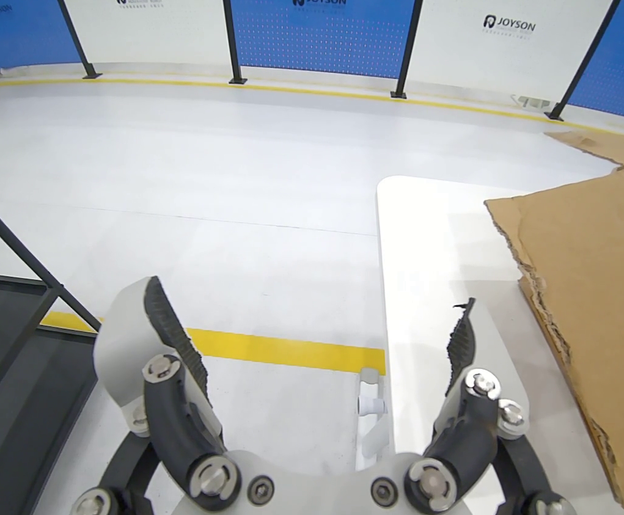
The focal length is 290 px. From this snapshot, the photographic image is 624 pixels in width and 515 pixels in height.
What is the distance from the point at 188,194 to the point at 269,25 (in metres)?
1.68

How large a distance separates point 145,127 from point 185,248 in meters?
1.21

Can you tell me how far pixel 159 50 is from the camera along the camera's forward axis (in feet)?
8.24

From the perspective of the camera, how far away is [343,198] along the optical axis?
156.8cm

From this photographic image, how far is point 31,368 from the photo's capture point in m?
0.88

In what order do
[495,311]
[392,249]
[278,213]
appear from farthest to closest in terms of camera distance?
[278,213] > [392,249] > [495,311]

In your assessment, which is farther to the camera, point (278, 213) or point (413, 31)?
point (413, 31)

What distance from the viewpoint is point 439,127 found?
7.194 ft

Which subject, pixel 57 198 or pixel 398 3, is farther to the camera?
pixel 398 3

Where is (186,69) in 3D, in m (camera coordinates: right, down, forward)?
(-1.070, -1.600, 2.596)

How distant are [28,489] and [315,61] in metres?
2.94

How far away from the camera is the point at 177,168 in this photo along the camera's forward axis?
1.70m

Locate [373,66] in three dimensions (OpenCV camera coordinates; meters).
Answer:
(0.496, -1.530, 2.440)

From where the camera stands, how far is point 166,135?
76.32 inches

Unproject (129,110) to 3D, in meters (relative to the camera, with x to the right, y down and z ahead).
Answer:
(-1.302, -1.046, 2.153)

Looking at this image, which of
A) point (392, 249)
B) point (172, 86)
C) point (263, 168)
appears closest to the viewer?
point (392, 249)

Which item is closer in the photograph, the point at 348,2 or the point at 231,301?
the point at 231,301

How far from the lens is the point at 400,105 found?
241.3 centimetres

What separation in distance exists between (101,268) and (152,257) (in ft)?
0.67

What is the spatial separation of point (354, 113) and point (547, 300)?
236.2 cm

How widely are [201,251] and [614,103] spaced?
3512 mm

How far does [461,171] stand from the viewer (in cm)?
180.4

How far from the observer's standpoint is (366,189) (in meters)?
1.64
